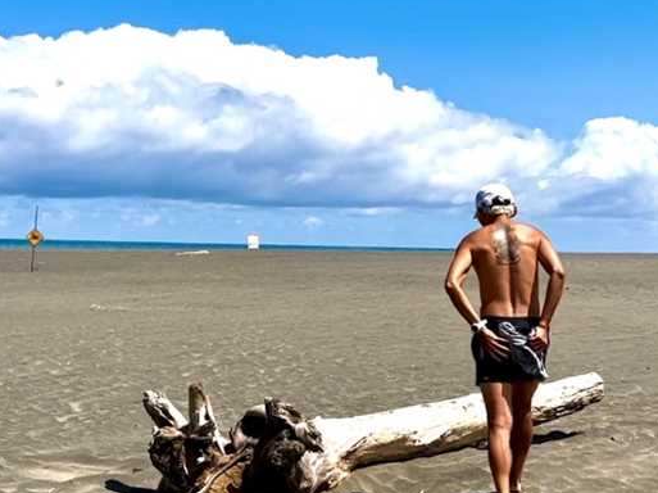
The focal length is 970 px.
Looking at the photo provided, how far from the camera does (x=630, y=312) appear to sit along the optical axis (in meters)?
26.1

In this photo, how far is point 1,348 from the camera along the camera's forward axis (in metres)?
17.8

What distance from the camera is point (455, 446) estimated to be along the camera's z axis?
10052mm

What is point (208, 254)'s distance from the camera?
65.4 m

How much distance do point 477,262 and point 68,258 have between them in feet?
169

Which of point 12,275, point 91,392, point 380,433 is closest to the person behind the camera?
point 380,433

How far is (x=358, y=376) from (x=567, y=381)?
15.3 ft

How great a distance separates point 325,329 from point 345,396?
774 centimetres

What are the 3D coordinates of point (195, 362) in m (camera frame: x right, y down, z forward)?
(-2.28, 1.99, 16.48)

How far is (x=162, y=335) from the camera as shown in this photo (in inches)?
787

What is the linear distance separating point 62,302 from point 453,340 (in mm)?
12869

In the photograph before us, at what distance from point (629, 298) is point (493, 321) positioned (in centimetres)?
2427

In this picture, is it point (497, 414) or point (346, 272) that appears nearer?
point (497, 414)

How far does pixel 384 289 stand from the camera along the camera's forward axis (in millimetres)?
34506

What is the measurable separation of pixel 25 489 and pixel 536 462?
4.82 meters

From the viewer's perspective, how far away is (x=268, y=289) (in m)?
33.5

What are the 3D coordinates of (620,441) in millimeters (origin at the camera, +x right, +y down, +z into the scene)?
(3125, 2087, 10332)

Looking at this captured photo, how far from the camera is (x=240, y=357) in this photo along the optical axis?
55.7 ft

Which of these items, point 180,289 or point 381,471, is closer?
point 381,471

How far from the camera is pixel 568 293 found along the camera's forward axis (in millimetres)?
32461

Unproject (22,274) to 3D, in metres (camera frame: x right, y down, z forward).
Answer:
(-13.12, 1.19, 41.35)

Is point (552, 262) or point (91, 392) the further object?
point (91, 392)

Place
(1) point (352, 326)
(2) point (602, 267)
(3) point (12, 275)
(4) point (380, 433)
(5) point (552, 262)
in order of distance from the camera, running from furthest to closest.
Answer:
1. (2) point (602, 267)
2. (3) point (12, 275)
3. (1) point (352, 326)
4. (4) point (380, 433)
5. (5) point (552, 262)
